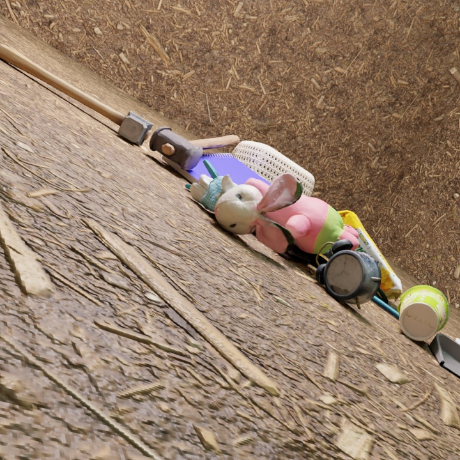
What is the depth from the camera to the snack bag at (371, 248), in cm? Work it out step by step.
Edge pixels: (348, 210), (397, 298)
Actual span across the view ~ 23.4 cm
Apparent span = sqrt((397 - 348)**2 + (298 - 210)**2) = 101 px
Focal length ~ 590 px
Depth = focal length * actual span / apparent span = 590 * 23.4 / 101 = 136.7 cm
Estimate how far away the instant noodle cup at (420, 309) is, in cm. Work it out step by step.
Edge pixels: (423, 284), (423, 341)
Actual span across the view ~ 10.5 cm
Apparent span = 341 - 284 = 57 px
Depth = focal length * actual span / apparent span = 590 * 10.5 / 57 = 108.7 cm
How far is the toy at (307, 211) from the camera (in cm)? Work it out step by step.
Edge pixels: (256, 234), (358, 234)
Actual span across the view ~ 18.6 cm
Apparent span = 358 - 256 = 102 px
Depth = focal length * actual span / apparent span = 590 * 18.6 / 102 = 107.6 cm
